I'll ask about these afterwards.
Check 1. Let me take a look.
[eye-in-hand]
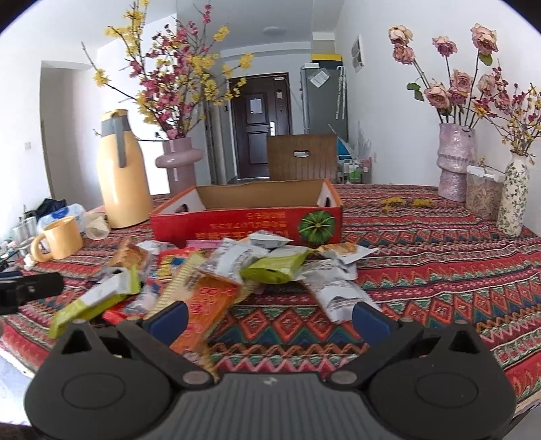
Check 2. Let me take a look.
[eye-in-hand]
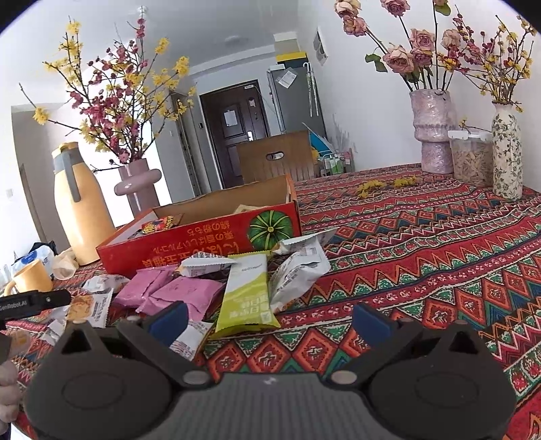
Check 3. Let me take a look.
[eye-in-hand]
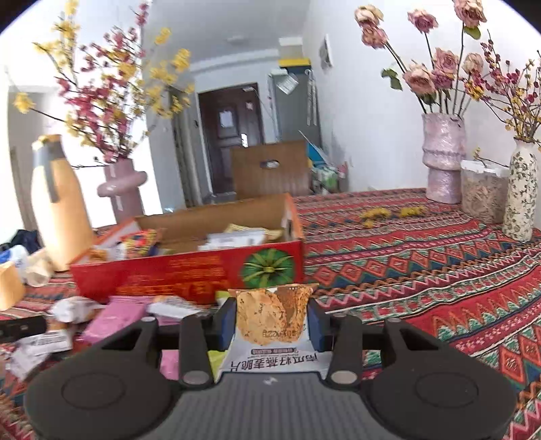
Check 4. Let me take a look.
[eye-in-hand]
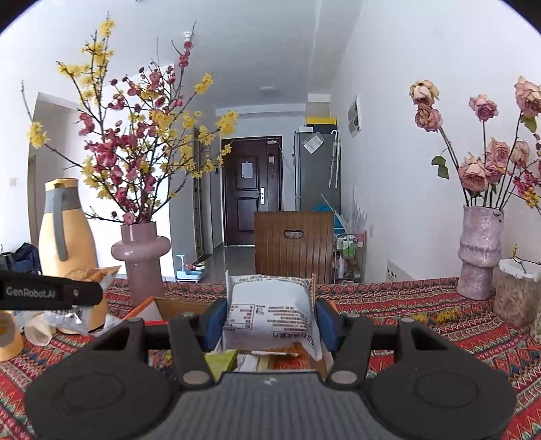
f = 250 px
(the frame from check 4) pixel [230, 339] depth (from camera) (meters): 0.12
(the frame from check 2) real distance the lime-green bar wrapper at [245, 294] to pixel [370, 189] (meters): 0.41
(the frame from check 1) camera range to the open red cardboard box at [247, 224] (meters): 0.39
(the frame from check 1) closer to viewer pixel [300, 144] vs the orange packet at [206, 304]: orange packet at [206, 304]
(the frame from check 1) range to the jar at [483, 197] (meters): 0.45
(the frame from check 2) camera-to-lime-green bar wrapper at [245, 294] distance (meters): 0.23
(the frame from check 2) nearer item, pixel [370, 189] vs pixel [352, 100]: pixel [370, 189]
